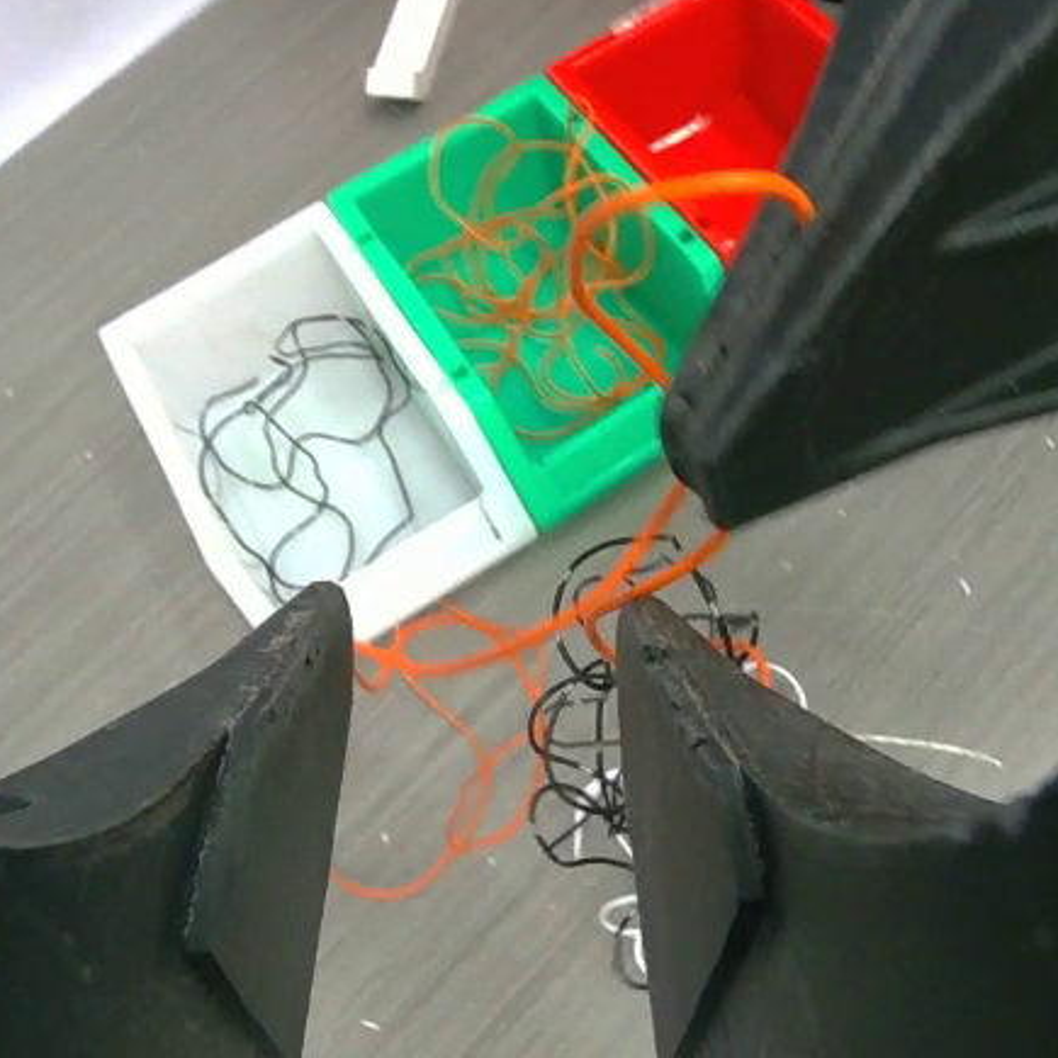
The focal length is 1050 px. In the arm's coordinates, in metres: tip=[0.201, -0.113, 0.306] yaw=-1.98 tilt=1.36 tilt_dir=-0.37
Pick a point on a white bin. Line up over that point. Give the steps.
White bin: at (439, 584)
Spot straight below the gripper: (630, 875)
Offset right in the picture ≈ -0.071 m
Offset up in the picture ≈ 0.113 m
Picture right, in the arm's axes = (cos(yaw), sin(yaw)) = (cos(-1.98), sin(-1.98)) = (-0.398, -0.917)
Picture up, in the arm's axes = (-sin(yaw), cos(yaw)) = (0.917, -0.398)
Move = offset right × picture right + offset up × picture up = -0.071 × (-0.398, -0.917) + 0.113 × (0.917, -0.398) = (0.132, 0.020) m
New position = tip + move = (0.201, -0.113) + (0.132, 0.020) = (0.333, -0.093) m
Length of the move = √(0.132² + 0.020²) = 0.134 m
Lined up already (within 0.02 m)? 0.134 ≥ 0.02, so no
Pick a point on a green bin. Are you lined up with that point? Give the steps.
Green bin: at (572, 475)
Spot straight below the gripper: (630, 875)
Offset right in the picture ≈ -0.012 m
Offset up in the picture ≈ 0.155 m
Picture right, in the arm's axes = (cos(yaw), sin(yaw)) = (cos(-1.98), sin(-1.98)) = (-0.398, -0.917)
Picture up, in the arm's axes = (-sin(yaw), cos(yaw)) = (0.917, -0.398)
Move = offset right × picture right + offset up × picture up = -0.012 × (-0.398, -0.917) + 0.155 × (0.917, -0.398) = (0.147, -0.051) m
New position = tip + move = (0.201, -0.113) + (0.147, -0.051) = (0.348, -0.164) m
Length of the move = √(0.147² + (-0.051)²) = 0.156 m
Lined up (within 0.02 m)? 0.156 ≥ 0.02, so no
